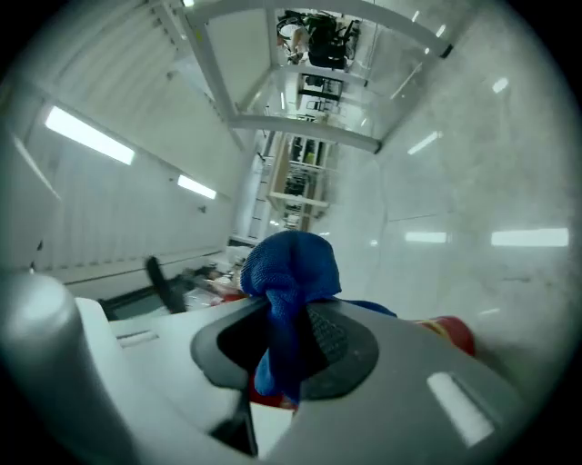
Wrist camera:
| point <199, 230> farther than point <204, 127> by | 0.87m |
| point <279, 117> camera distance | 0.51m |
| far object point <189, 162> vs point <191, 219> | Point <191, 219> |
